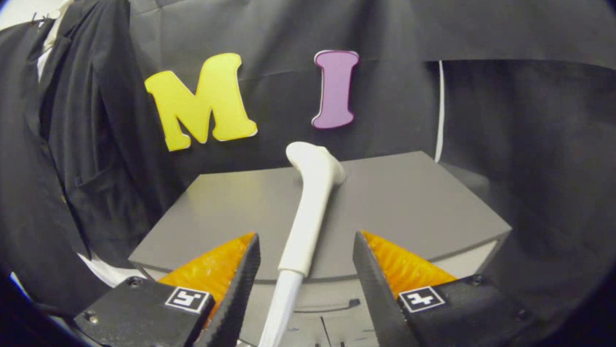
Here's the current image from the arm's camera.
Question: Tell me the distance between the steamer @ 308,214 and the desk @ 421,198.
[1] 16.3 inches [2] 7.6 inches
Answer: 2

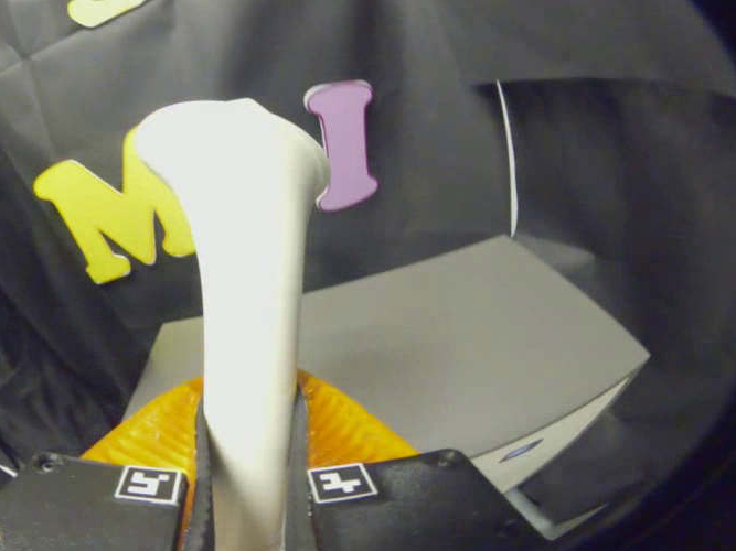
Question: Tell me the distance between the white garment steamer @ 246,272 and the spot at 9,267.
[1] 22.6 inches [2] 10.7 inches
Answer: 2

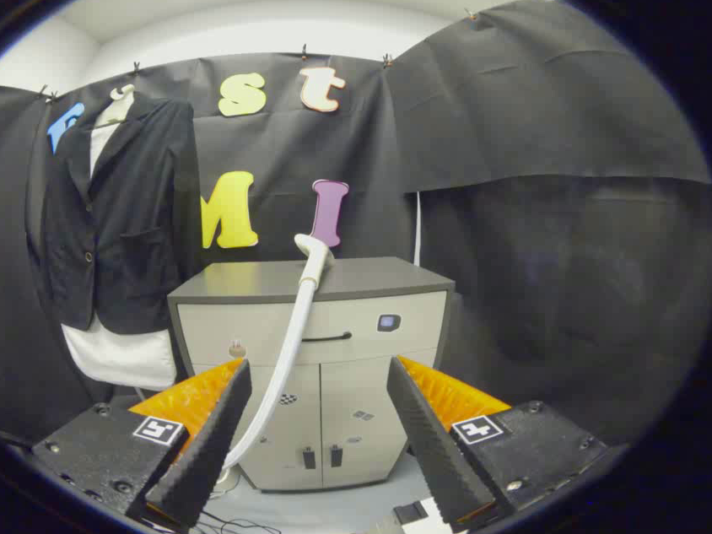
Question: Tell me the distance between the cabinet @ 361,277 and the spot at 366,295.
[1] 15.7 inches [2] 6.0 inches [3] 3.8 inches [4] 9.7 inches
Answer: 3

